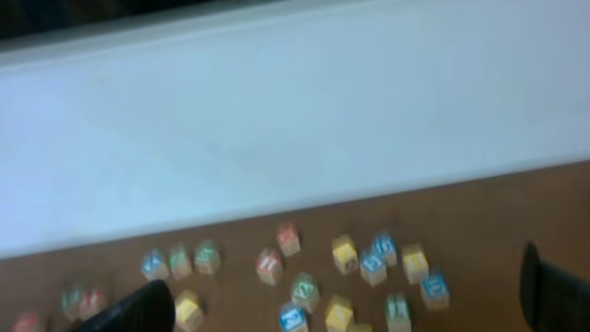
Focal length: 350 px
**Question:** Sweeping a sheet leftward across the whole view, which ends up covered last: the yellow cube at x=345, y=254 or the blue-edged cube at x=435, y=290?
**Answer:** The yellow cube.

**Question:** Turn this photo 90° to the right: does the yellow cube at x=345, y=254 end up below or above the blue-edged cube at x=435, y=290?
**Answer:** Above.

